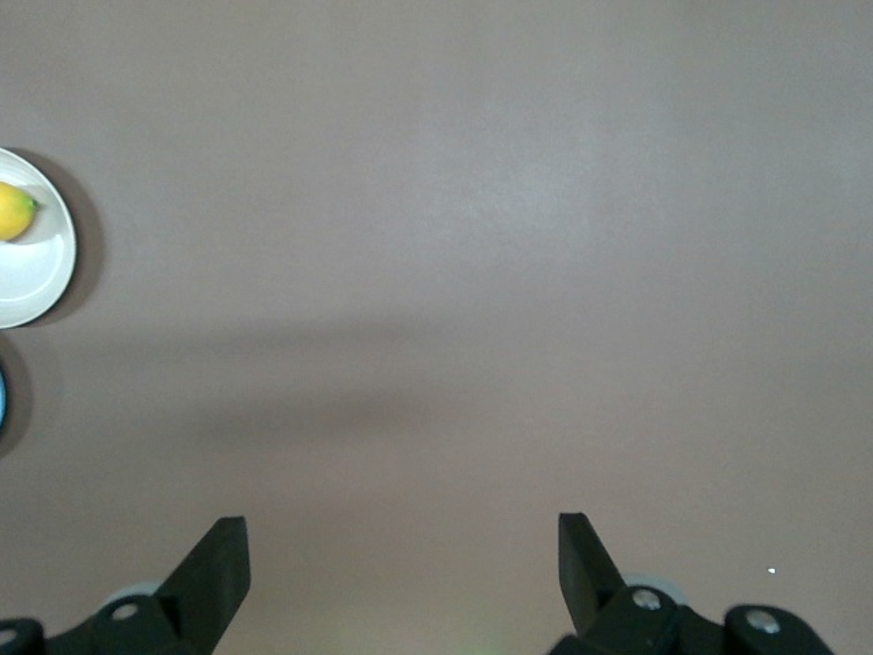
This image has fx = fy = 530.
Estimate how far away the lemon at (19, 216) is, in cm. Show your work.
Actual size: about 5.0 cm
Edge pixels: (19, 188), (19, 236)
Size in pixels = 236 - 188 = 48 px
Depth = focal length * actual size / size in pixels = 530 * 5.0 / 48 = 55.2 cm
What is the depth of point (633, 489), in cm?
64.2
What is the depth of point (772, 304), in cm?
60.6
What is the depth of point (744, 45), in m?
0.556
